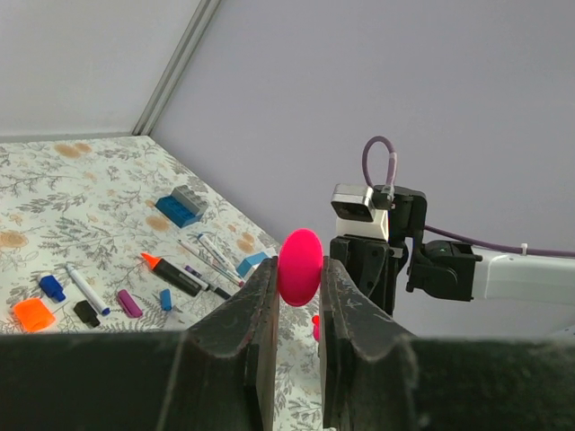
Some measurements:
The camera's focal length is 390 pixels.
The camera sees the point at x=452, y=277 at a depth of 0.439 meters.
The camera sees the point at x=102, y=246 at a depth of 0.555 meters.
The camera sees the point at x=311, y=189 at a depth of 0.857 meters.
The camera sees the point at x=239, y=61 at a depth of 0.842 meters.
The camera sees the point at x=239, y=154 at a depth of 0.890 meters.
